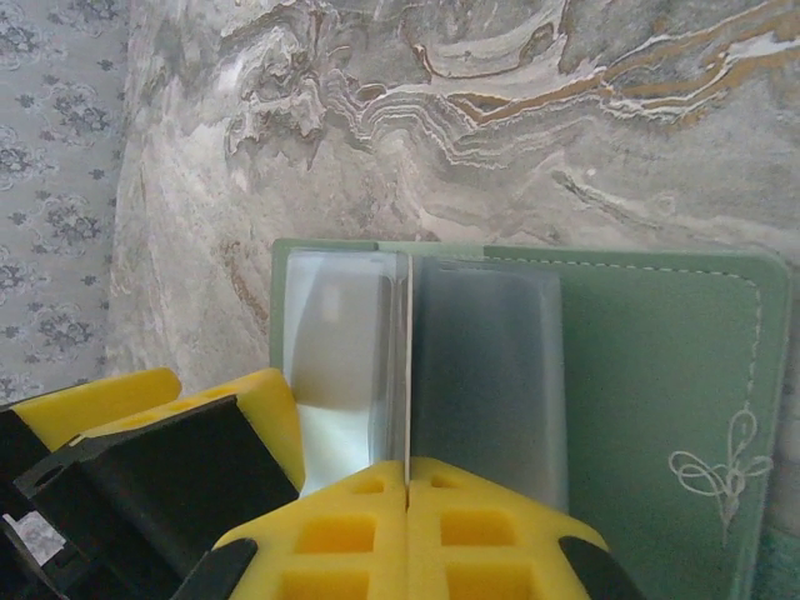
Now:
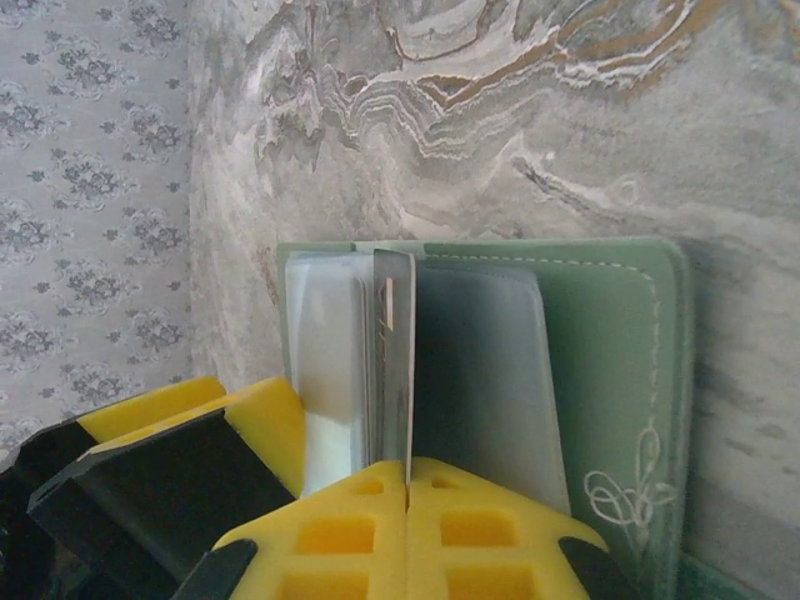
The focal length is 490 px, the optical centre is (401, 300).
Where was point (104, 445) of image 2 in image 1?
[101, 429]
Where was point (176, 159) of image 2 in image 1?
[103, 145]
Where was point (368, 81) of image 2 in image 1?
[387, 90]
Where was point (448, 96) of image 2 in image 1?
[483, 113]
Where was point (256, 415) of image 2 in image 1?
[259, 400]
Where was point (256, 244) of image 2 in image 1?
[219, 238]
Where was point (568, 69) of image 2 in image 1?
[613, 102]
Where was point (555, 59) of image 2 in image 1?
[600, 93]
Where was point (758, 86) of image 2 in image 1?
[781, 133]
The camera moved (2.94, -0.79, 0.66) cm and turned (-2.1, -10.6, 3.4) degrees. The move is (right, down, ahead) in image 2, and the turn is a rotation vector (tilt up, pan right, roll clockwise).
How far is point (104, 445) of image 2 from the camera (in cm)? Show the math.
In image 1: (101, 429)
Lens distortion: small
Corrected for the turn = (101, 429) rotated by (2.1, 10.6, -3.4) degrees = (223, 413)
Parallax in x = 223 - 104 = 119 px
Pixels from centre = 223 - 401 = -178 px
Depth = (focal length · move right - pixels from centre · move ahead) / parallax = (490 · 2.94 - (-178) · 0.66) / 119 = (1440.6 - (-117.48)) / 119 = 1558.08 / 119 = 13.1 cm
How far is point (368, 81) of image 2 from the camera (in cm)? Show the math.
In image 1: (387, 90)
Lens distortion: small
Corrected for the turn = (387, 90) rotated by (2.1, 10.6, -3.4) degrees = (465, 65)
Parallax in x = 465 - 368 = 97 px
Pixels from centre = 465 - 401 = 64 px
Depth = (focal length · move right - pixels from centre · move ahead) / parallax = (490 · 2.94 - 64 · 0.66) / 97 = (1440.6 - 42.24) / 97 = 1398.36 / 97 = 14.4 cm
